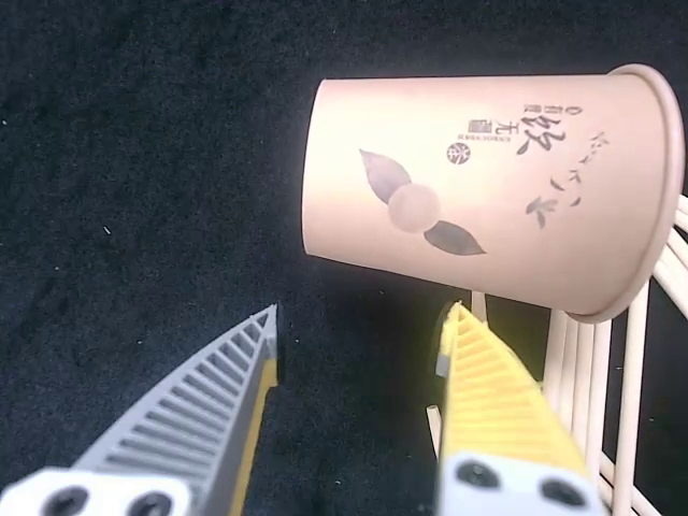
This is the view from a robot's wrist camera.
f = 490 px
Range to the surface at (221, 423) (m)? Return JSON. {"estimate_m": 0.090}
Which of the surface at (549, 453) or the surface at (123, 155) is the shorter distance from the camera? Return JSON. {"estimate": "surface at (549, 453)"}
I'm wondering how far the surface at (221, 423) is from the surface at (549, 453). Measure in m. Return JSON. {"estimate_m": 0.058}
Give me the depth of the surface at (682, 160). Measure in m. Return JSON. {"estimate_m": 0.106}
Next, the distance between the surface at (288, 191) and the surface at (76, 242). Measure in m. Return JSON. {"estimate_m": 0.078}
Estimate the camera's range to the surface at (262, 498). Measure in m. Return JSON. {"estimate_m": 0.173}
